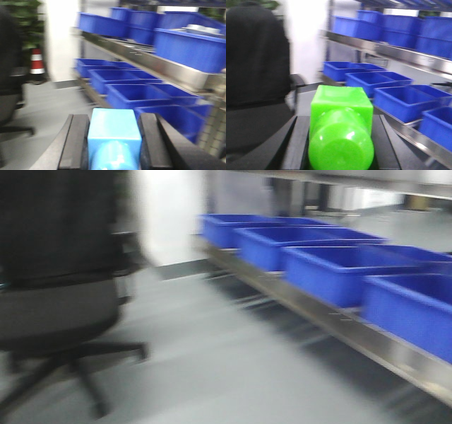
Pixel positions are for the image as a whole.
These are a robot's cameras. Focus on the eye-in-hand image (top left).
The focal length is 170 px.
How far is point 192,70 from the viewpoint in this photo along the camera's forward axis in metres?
0.80

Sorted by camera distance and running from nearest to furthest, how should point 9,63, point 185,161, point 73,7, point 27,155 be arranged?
point 185,161 < point 9,63 < point 27,155 < point 73,7

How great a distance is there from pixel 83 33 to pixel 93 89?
2.174ft

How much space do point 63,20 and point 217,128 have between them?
7.239 feet

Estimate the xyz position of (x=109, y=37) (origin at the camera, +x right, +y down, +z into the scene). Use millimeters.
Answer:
(-34, -438, 1844)

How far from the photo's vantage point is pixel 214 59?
75.0cm

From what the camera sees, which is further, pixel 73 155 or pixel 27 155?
pixel 27 155

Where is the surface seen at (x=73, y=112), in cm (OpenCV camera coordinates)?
(-46.4, 38.9, 205.1)

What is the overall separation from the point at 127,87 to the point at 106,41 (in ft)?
1.67

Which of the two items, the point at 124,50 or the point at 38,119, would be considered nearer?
the point at 124,50

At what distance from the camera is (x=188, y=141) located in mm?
81

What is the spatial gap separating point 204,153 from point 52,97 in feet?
7.93

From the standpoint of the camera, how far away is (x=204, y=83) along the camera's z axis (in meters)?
0.76

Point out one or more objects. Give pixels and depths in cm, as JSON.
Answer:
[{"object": "light blue block", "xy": [113, 136], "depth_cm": 9.4}]

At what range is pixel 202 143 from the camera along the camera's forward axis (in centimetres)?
85.3

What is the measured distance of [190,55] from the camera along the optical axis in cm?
80.1

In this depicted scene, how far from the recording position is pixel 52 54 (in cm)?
245.8

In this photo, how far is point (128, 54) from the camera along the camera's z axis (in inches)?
48.51
